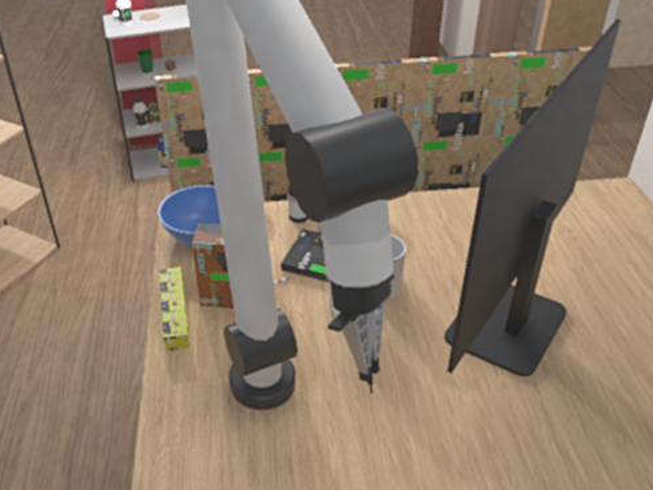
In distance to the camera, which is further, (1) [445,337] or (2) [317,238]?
(2) [317,238]

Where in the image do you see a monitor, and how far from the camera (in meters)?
(525, 224), 1.184 meters

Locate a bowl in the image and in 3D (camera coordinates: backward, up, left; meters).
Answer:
(188, 211), at (-1.625, 0.078, 0.324)

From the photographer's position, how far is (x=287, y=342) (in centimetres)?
115.9

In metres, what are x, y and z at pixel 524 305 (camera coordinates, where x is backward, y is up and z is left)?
(-1.301, -0.107, -0.351)

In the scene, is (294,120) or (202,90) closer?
(294,120)

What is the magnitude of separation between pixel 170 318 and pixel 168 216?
0.333m

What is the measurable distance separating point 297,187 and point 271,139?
131.5 centimetres

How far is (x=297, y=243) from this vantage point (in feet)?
5.054

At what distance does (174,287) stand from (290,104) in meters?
0.790

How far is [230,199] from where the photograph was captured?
1.013m

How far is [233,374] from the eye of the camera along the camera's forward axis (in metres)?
1.227

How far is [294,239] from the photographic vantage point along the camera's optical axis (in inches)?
62.43

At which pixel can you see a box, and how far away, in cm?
(174,310), 134.6 cm

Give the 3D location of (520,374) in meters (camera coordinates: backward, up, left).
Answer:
(-1.284, -0.229, -0.339)

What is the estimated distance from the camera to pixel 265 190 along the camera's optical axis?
2086 mm

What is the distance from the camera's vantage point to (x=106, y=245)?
280.2 cm

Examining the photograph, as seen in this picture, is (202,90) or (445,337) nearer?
(202,90)

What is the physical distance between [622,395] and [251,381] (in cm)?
63.5

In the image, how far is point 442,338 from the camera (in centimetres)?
135.7
